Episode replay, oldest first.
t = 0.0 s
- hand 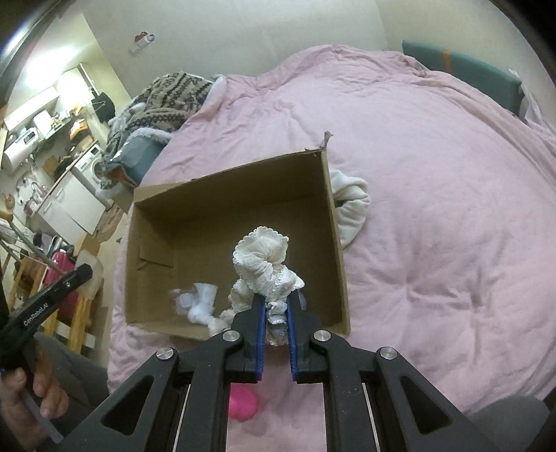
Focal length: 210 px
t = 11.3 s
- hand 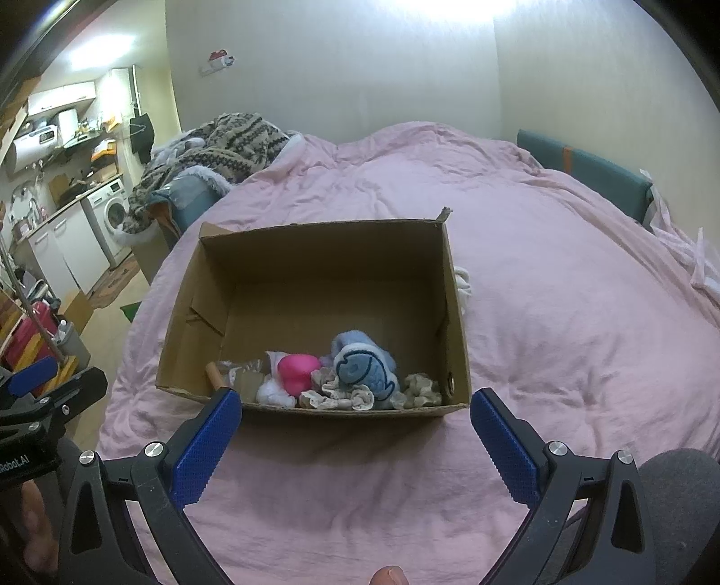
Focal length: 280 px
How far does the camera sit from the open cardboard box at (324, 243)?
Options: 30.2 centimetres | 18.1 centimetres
30.2 centimetres
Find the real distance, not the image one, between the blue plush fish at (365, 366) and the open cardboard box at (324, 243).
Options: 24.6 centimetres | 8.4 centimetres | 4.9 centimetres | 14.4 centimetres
14.4 centimetres
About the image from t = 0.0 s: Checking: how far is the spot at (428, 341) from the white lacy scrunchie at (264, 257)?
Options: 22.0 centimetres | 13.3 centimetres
22.0 centimetres
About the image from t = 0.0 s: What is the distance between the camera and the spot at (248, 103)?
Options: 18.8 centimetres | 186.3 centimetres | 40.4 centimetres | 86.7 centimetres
86.7 centimetres
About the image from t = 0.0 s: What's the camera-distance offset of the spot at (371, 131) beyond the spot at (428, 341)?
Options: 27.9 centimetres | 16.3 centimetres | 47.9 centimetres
27.9 centimetres
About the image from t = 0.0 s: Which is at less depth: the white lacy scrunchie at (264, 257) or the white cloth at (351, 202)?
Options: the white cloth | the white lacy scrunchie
the white lacy scrunchie
